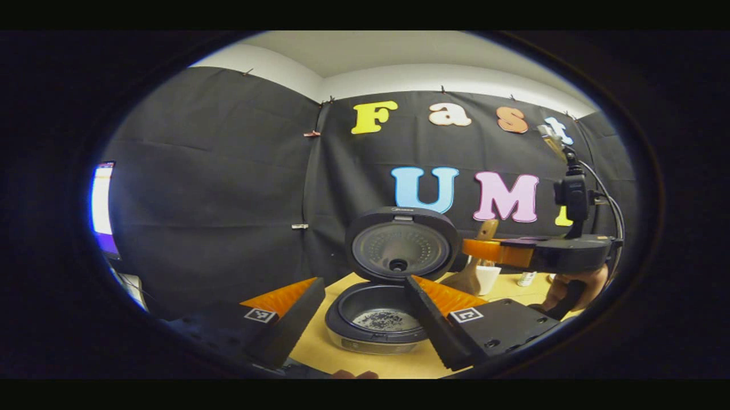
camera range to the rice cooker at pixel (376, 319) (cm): 39.3
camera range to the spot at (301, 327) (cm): 8.8
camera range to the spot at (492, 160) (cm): 73.4
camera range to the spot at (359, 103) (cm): 98.0
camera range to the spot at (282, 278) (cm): 96.6
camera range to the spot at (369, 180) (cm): 96.5
